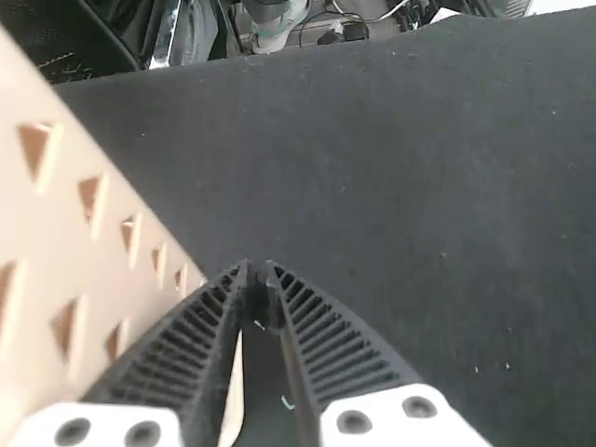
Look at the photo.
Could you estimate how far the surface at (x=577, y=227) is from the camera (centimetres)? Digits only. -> 18.3
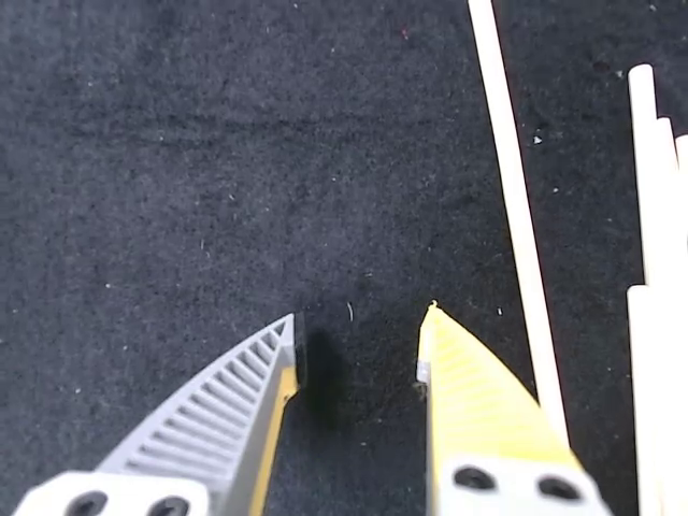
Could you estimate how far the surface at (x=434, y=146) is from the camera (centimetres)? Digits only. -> 14.2
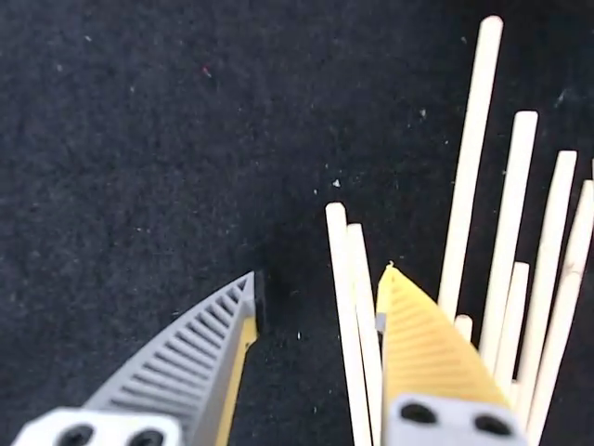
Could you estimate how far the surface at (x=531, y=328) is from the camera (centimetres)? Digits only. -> 13.8
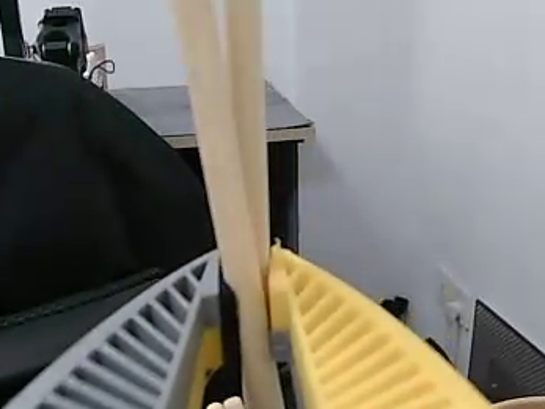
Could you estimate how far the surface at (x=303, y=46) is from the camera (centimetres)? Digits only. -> 150.7
